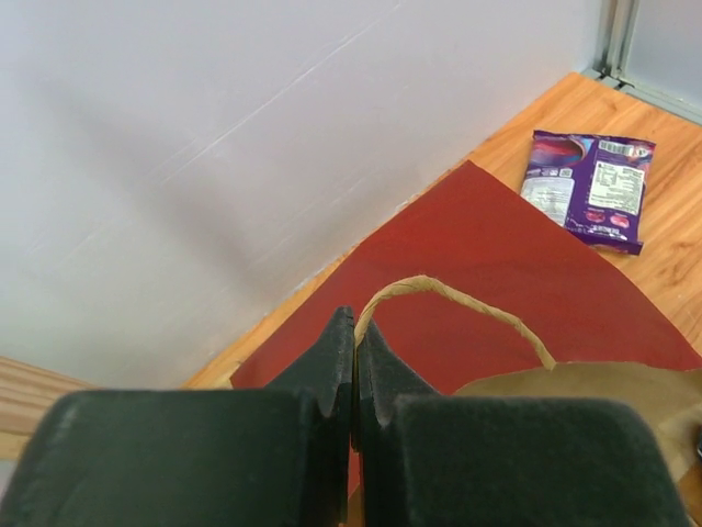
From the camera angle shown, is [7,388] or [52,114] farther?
[52,114]

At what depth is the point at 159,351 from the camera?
49.3 centimetres

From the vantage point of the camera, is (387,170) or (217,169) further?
(387,170)

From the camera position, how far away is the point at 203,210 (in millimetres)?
410

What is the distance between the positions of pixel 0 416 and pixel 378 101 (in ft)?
1.29

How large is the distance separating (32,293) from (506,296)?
16.92 inches

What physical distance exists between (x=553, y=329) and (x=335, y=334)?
1.098ft

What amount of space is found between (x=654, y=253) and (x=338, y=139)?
0.35m

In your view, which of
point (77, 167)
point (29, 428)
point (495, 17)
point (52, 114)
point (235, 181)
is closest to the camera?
point (29, 428)

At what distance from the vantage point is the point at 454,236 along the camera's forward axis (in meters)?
0.48

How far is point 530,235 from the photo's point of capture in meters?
0.46

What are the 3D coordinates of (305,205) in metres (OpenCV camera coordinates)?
(-0.058, -0.068, 0.478)

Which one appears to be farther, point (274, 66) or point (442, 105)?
point (442, 105)

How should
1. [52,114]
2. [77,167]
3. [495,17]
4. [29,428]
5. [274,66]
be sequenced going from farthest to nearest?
[495,17] → [274,66] → [77,167] → [52,114] → [29,428]

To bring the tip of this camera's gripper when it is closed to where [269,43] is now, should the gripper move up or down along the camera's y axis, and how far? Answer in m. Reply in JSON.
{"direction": "up", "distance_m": 0.201}

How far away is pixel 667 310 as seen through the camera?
0.41m

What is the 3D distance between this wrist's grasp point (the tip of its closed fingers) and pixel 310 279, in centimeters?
41.4

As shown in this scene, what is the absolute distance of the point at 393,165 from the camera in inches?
20.25

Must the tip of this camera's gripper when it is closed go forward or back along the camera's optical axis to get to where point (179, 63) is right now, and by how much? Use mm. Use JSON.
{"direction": "forward", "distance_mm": 171}

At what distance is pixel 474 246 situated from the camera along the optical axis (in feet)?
1.52

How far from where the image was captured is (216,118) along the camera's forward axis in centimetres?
36.2

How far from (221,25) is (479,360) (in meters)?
0.35

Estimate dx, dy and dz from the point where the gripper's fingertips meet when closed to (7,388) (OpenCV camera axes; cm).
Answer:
(-16.6, 3.9, 5.2)

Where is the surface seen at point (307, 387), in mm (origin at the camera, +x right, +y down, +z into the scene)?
(-10, 23, 82)

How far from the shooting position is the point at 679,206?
450mm

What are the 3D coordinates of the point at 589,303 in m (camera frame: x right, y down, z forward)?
(0.222, 0.035, 0.407)

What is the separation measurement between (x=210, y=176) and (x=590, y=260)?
38.5cm
